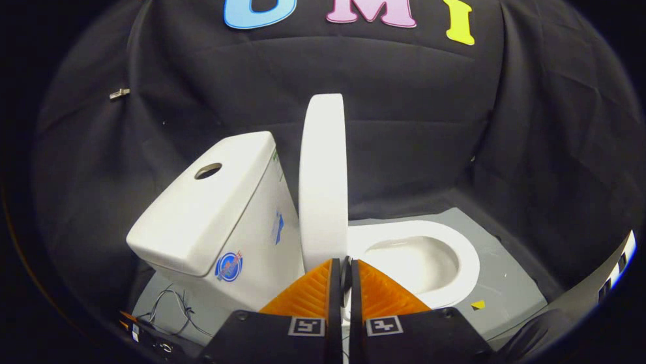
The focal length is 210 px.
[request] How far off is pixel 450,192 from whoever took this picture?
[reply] About 120.4 cm.
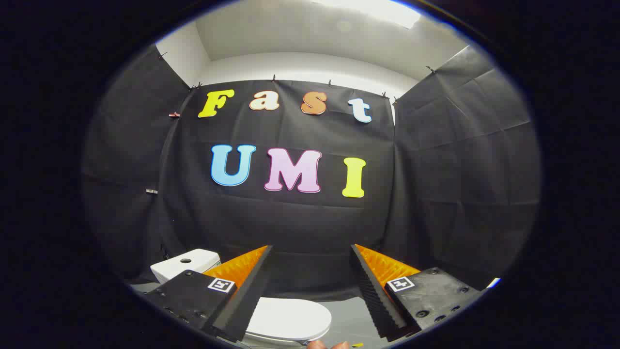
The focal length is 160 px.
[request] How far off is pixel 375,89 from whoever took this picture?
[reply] About 127.8 cm.
